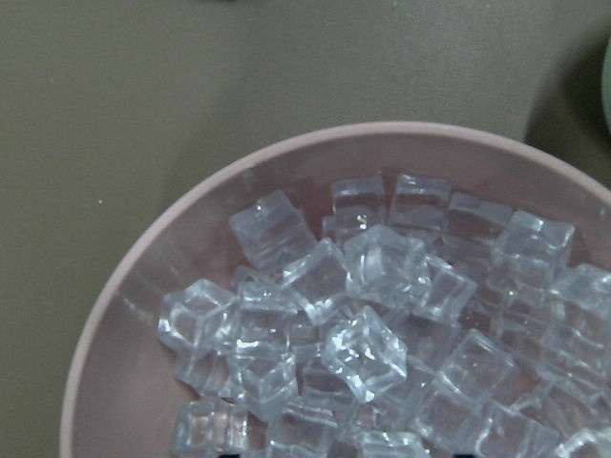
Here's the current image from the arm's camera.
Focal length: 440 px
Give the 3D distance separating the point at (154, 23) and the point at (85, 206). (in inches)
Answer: 4.0 inches
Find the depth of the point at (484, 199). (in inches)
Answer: 6.2 inches
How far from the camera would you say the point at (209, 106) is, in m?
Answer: 0.227 meters
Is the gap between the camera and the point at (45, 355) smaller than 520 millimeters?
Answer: yes
